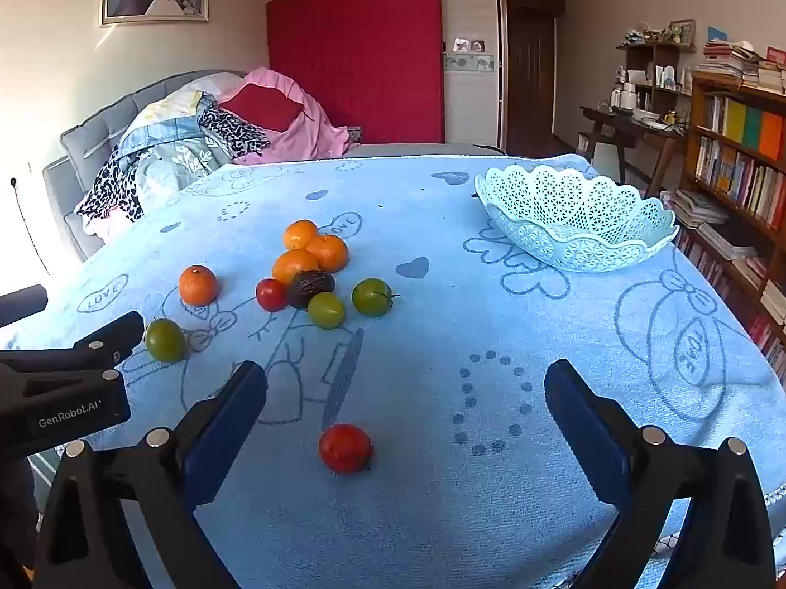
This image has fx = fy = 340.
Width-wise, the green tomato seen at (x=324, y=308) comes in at 29mm.
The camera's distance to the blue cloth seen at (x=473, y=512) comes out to 133mm.
